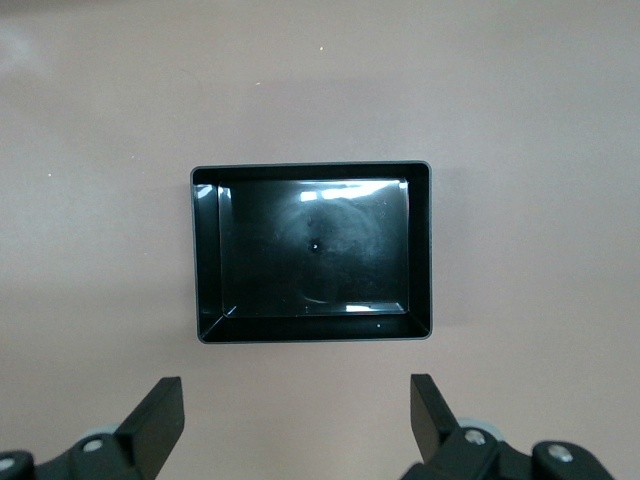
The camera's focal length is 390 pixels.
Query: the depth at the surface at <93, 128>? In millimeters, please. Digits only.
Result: 621
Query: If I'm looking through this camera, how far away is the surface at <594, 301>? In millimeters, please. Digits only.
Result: 623
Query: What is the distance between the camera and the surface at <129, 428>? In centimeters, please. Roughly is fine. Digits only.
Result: 11
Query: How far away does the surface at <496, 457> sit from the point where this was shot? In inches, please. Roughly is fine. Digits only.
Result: 4
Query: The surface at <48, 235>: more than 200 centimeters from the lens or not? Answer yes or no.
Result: no
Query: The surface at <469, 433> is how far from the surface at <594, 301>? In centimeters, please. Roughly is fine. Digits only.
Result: 66
